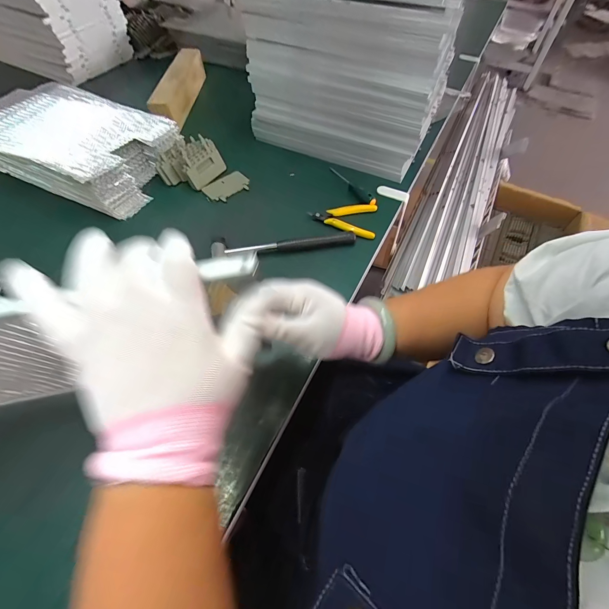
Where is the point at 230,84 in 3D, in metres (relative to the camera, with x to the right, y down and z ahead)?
(-0.192, -0.576, 0.831)

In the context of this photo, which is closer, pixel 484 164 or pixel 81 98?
pixel 81 98

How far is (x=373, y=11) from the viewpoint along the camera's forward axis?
0.436m

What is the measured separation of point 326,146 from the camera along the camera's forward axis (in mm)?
633

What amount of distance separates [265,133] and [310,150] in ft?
0.342

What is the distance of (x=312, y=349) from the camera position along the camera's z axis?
30.0cm

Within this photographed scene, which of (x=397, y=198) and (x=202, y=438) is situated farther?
(x=397, y=198)

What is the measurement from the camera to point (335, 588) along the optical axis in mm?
192

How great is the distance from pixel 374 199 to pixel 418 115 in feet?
0.483

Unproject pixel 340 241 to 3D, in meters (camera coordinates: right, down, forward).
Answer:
(0.061, -0.105, 0.526)

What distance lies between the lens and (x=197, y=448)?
0.186 meters

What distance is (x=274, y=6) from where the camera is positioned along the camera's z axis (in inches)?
18.97

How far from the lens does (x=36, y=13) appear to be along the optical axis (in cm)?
76.3

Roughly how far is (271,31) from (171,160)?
0.917 feet

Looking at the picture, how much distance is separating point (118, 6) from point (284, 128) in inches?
25.33

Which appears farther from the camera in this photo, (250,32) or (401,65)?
(250,32)

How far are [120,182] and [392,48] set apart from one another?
19.02 inches

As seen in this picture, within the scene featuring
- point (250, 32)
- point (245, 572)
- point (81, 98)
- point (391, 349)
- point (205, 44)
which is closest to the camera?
point (391, 349)

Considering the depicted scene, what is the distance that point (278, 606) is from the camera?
0.390m

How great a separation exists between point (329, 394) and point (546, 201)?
891 mm

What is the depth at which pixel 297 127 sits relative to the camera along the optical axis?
2.046ft

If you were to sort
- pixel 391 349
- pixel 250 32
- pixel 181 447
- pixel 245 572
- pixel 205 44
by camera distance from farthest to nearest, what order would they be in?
pixel 205 44
pixel 250 32
pixel 245 572
pixel 391 349
pixel 181 447

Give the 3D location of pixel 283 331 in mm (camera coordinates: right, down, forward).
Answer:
(-19, 25, 295)
